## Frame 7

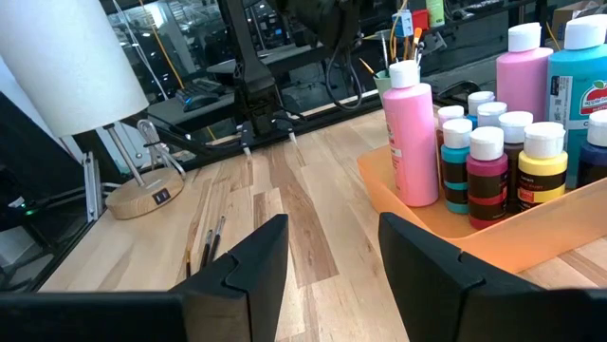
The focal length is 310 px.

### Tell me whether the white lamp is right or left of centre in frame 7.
left

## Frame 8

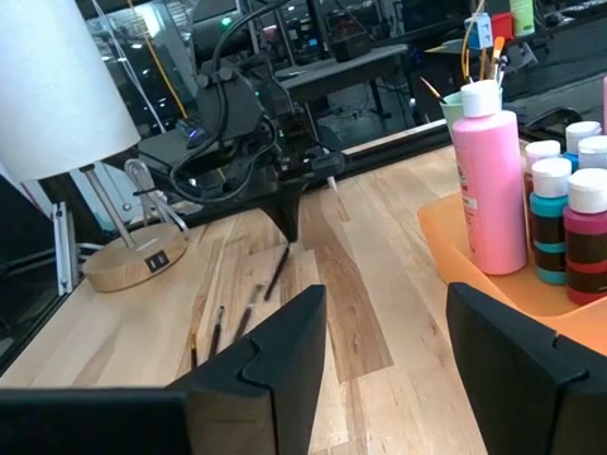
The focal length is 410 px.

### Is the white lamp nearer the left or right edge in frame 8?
left

